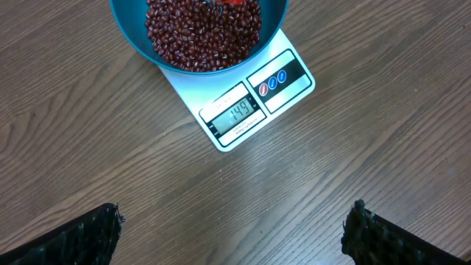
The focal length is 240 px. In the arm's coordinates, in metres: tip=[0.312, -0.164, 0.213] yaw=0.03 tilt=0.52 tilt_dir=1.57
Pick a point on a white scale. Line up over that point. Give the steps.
White scale: pixel (236, 99)
Spot straight below the gripper: (232, 169)
Error right in the image ≈ 0.005 m
Error up in the image ≈ 0.089 m
Image right, in the arm's axes = (cos(yaw), sin(yaw)) = (cos(0.03), sin(0.03)) = (1.000, 0.030)
Image up, in the arm's axes = (-sin(yaw), cos(yaw)) = (-0.030, 1.000)
Move = error right × image right + error up × image up = 0.005 × (1.000, 0.030) + 0.089 × (-0.030, 1.000) = (0.002, 0.089) m
Goal = tip + move = (0.312, -0.164) + (0.002, 0.089) = (0.314, -0.075) m
Distance to move = √(0.002² + 0.089²) = 0.089 m
Already lined up (within 0.02 m)? 0.089 ≥ 0.02, so no
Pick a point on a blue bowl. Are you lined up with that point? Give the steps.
Blue bowl: pixel (131, 19)
Spot straight below the gripper: (232, 169)
Error right in the image ≈ -0.105 m
Error up in the image ≈ 0.158 m
Image right, in the arm's axes = (cos(yaw), sin(yaw)) = (cos(0.03), sin(0.03)) = (1.000, 0.030)
Image up, in the arm's axes = (-sin(yaw), cos(yaw)) = (-0.030, 1.000)
Move = error right × image right + error up × image up = -0.105 × (1.000, 0.030) + 0.158 × (-0.030, 1.000) = (-0.110, 0.155) m
Goal = tip + move = (0.312, -0.164) + (-0.110, 0.155) = (0.202, -0.009) m
Distance to move = √((-0.110)² + 0.155²) = 0.190 m
Lined up (within 0.02 m)? 0.190 ≥ 0.02, so no
